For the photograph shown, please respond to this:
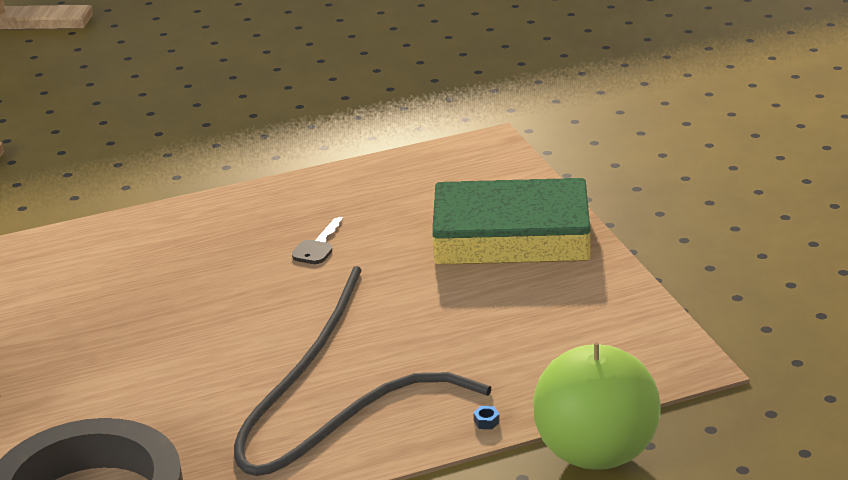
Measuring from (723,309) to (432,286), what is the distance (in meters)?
0.184

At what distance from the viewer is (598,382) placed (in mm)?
836

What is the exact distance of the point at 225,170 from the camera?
1187mm

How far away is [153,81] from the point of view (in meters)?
1.325

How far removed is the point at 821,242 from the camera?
3.468 ft

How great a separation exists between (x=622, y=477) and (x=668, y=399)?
0.071 m

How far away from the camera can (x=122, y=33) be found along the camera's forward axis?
4.634ft

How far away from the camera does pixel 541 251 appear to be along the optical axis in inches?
41.08

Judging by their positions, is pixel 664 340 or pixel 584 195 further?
pixel 584 195

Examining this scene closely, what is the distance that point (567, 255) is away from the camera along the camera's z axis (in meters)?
1.044

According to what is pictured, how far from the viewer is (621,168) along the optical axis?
3.795ft

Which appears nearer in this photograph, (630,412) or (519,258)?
(630,412)

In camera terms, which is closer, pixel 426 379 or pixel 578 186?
pixel 426 379

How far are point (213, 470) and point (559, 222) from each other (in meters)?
0.290

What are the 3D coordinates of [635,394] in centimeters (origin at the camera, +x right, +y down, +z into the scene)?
(11.0, 8.0, 83.8)

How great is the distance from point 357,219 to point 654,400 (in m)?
0.327

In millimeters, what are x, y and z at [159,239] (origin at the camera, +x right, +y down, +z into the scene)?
(-181, 0, 1102)

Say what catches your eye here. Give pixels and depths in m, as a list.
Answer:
- nut [486, 417]: 0.913 m
